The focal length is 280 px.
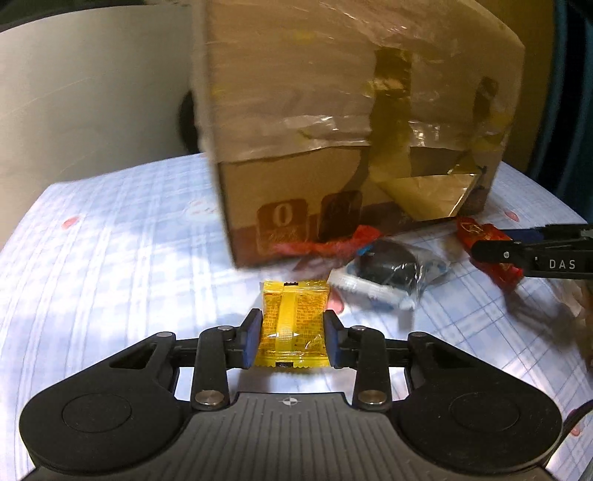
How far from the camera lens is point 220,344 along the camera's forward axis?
0.283ft

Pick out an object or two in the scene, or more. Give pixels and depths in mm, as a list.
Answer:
- yellow sachet (294,324): 135 mm

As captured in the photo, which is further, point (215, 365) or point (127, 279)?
point (127, 279)

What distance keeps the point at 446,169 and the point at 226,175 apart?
0.159 m

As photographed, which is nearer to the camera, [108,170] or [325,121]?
[325,121]

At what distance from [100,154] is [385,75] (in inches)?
37.92

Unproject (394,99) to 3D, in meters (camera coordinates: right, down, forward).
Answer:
(0.060, -0.091, 0.144)

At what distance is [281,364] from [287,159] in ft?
0.363

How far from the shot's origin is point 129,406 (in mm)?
48

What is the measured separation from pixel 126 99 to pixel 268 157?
98.4 centimetres

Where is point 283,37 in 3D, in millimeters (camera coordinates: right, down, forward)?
(-7, -105, 107)

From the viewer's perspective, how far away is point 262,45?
0.352 ft

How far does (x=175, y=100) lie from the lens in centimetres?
97.7

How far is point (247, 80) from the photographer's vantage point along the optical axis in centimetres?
11.7

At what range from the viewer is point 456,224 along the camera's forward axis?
23.5cm

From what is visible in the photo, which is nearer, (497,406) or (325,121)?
(497,406)

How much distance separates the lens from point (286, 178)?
6.32 inches

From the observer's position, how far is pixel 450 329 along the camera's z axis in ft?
0.468
